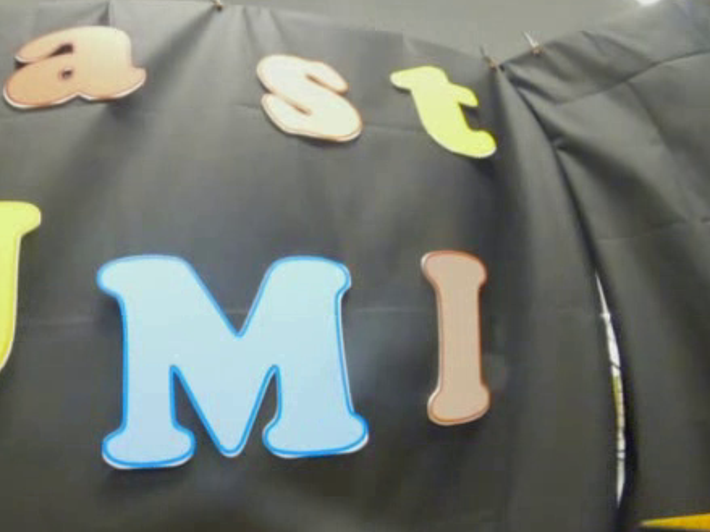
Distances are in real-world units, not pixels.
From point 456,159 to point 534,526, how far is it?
2.792 feet

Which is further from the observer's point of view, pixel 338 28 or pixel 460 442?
pixel 338 28

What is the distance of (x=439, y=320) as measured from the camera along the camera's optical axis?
93.1cm

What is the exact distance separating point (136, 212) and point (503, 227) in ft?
2.458

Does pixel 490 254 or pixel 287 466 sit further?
pixel 490 254

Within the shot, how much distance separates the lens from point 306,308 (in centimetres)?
79.4

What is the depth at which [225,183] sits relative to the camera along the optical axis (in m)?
0.828

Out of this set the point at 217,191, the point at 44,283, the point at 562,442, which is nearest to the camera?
the point at 44,283

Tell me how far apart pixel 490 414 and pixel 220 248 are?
0.596 meters

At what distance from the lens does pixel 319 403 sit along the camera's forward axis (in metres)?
0.751

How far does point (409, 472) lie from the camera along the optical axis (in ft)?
2.652

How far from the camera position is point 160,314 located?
2.252 feet

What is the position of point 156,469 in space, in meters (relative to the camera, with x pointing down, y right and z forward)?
(0.316, -0.263, 0.615)

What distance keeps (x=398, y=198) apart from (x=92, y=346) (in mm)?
628

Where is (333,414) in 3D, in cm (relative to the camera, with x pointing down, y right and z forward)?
(25.1, -2.6, 75.6)

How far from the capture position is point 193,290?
0.721 m

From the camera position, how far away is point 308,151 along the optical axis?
0.931m

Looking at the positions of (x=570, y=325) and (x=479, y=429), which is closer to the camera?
(x=479, y=429)

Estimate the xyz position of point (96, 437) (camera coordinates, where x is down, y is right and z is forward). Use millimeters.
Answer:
(260, -343, 594)

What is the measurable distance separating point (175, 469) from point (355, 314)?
0.399 metres

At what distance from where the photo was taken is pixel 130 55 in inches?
33.69

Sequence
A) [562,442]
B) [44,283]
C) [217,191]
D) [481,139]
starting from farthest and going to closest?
[481,139] → [562,442] → [217,191] → [44,283]

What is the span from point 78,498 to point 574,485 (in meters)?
1.007
